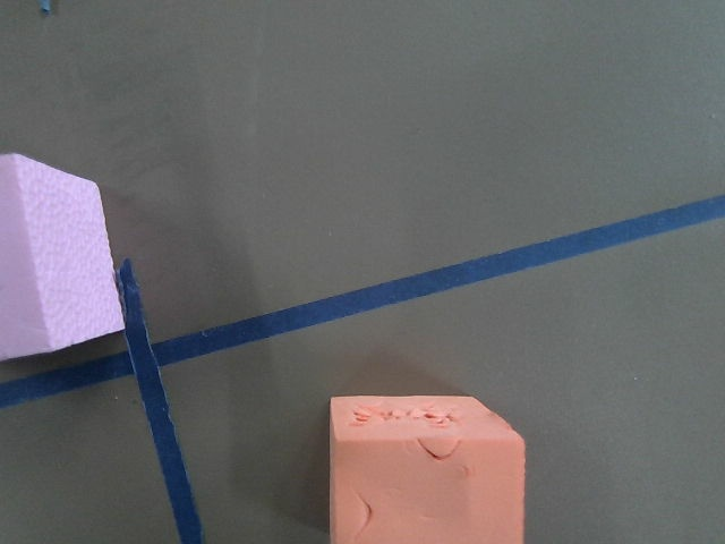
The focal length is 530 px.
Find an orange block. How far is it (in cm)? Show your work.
Location: (427, 469)
Endpoints: (330, 469), (525, 469)
Size in pixels = 525 - 330 = 195 px
Physical size ≈ 6.3 cm
Depth = focal length × physical size / size in pixels = 530 × 6.3 / 195 = 17.1 cm
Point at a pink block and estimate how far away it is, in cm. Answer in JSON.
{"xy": [51, 273], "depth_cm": 16.2}
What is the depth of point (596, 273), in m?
0.235
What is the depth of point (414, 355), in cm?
22.8
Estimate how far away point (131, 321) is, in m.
0.216
